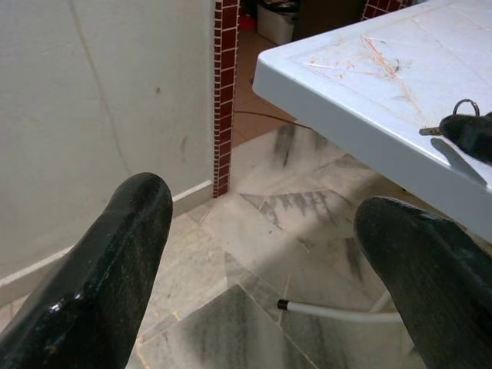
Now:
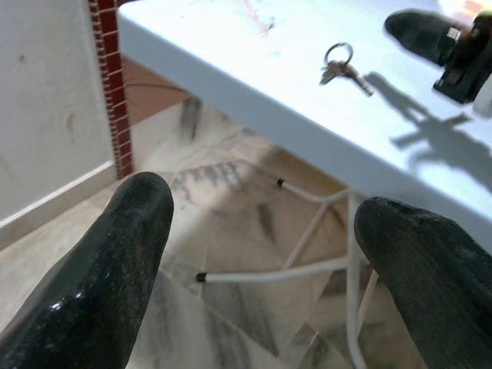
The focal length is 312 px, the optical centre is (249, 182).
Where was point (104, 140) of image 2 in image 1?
[208, 161]
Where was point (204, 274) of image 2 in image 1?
[286, 301]
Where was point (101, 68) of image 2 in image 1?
[216, 98]
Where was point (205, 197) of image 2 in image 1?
[293, 224]
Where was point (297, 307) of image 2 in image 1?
[383, 357]
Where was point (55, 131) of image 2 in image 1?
[171, 151]
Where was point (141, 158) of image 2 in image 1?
[236, 180]
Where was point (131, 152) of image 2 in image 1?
[228, 174]
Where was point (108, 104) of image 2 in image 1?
[215, 130]
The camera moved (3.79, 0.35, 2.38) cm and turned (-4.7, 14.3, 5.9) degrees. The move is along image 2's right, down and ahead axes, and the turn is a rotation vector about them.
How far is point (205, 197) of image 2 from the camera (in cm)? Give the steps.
Match in image 1: (293, 224)
Lens distortion: small
With the camera's turn undone = (293, 224) rotated by (4.7, -14.3, -5.9) degrees = (217, 197)
Parallax in x = 217 - 205 = 12 px
Pixels from centre = 217 - 249 = -32 px
Depth = (focal length * move right - pixels from centre * move ahead) / parallax = (312 * 3.79 - (-32) * 2.38) / 12 = (1182.48 - (-76.16)) / 12 = 1258.64 / 12 = 104.9 cm
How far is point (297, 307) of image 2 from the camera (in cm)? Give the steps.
Match in image 1: (383, 357)
Lens distortion: small
With the camera's turn undone = (383, 357) rotated by (4.7, -14.3, -5.9) degrees = (309, 304)
Parallax in x = 309 - 297 = 12 px
Pixels from centre = 309 - 249 = 60 px
Depth = (focal length * move right - pixels from centre * move ahead) / parallax = (312 * 3.79 - 60 * 2.38) / 12 = (1182.48 - 142.8) / 12 = 1039.68 / 12 = 86.6 cm
